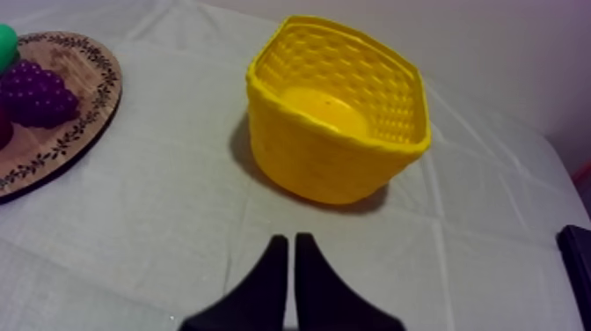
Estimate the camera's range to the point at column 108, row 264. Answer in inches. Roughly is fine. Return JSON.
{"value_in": 9}
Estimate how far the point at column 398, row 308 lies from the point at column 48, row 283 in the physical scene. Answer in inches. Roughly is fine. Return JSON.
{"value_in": 12}
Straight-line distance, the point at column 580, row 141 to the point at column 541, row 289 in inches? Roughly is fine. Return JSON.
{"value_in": 24}
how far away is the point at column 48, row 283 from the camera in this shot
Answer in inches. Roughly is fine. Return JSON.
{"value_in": 8}
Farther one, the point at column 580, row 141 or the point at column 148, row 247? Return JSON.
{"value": "point at column 580, row 141"}
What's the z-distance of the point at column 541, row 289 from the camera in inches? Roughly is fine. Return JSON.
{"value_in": 14}
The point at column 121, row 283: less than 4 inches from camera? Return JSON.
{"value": false}
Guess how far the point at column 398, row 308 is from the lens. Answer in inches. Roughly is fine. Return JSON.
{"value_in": 11}
